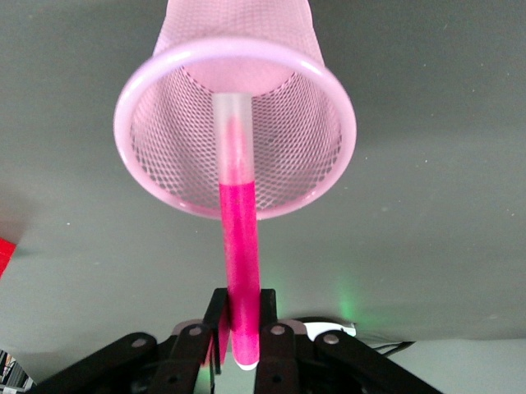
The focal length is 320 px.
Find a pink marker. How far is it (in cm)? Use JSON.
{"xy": [233, 107], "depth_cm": 12.0}
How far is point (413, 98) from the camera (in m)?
0.220
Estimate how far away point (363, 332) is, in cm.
69.1
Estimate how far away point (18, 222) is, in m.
0.316
